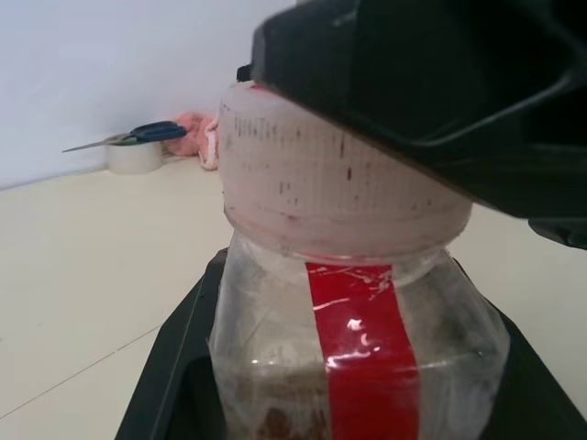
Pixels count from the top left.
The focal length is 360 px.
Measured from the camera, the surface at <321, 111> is 6.1 cm away.
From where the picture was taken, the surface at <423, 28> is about 4.9 cm away.
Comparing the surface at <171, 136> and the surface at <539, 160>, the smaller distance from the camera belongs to the surface at <539, 160>.
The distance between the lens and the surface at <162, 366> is 6.0 cm.
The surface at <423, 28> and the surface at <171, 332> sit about 6.4 cm from each other.
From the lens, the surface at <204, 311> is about 6.6 cm away.
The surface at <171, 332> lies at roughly 6.6 cm from the camera.
